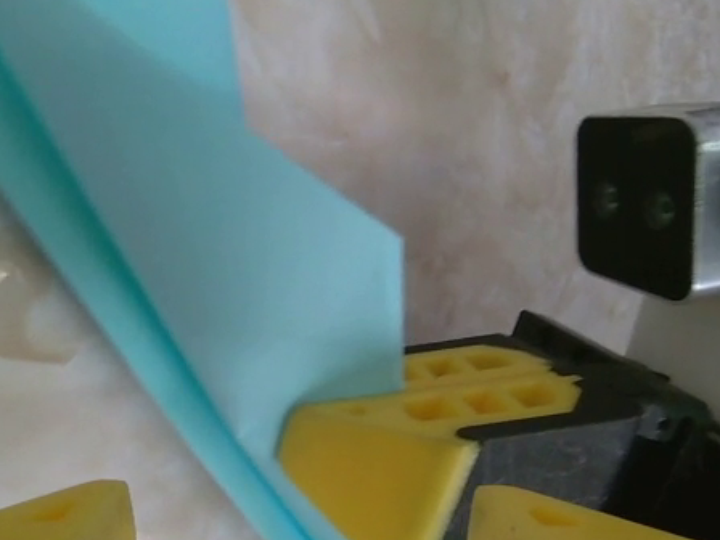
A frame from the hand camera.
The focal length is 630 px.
Give me the direct distance from the paper plane at (198, 262) to the spot at pixel (309, 7). -> 4 in
Quick one: depth of the paper plane at (198, 262)? -> 5 in
How far does the camera sit from the spot at pixel (396, 100)? -> 8 in
how far is it the spot at pixel (272, 296) to the spot at pixel (587, 220) -> 3 in
Compute the depth of the spot at pixel (272, 296) in camera coordinates. -> 5 in
Which is farther out, the spot at pixel (45, 190) or the spot at pixel (309, 7)? -> the spot at pixel (309, 7)
quick q: the spot at pixel (274, 224) under 2 in from the cam? -> no
